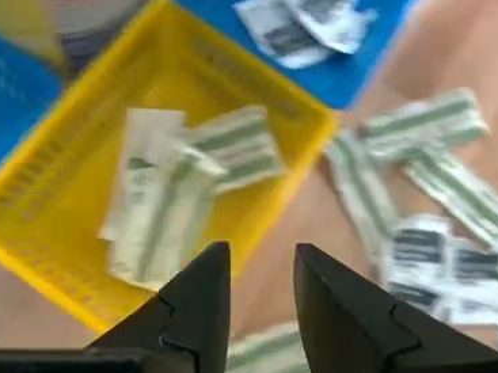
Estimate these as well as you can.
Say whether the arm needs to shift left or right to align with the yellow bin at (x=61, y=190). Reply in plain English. Relative to the end effector, the yellow bin at (x=61, y=190) falls on the left.
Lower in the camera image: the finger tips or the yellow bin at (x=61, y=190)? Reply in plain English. The finger tips are lower in the camera image.
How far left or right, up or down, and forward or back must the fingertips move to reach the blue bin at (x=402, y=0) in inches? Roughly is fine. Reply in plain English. Reaching the blue bin at (x=402, y=0) means the fingers travel 4 inches to the right, 3 inches up and 7 inches forward.
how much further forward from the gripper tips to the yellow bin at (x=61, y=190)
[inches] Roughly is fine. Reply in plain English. The forward distance from the fingertips along the approach axis to the yellow bin at (x=61, y=190) is 5 inches.
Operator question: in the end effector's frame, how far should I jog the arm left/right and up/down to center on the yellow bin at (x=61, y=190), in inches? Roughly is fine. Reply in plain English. In the tool frame, pointing the fingers straight at the yellow bin at (x=61, y=190) calls for a shift of 4 inches to the left and 1 inch down.
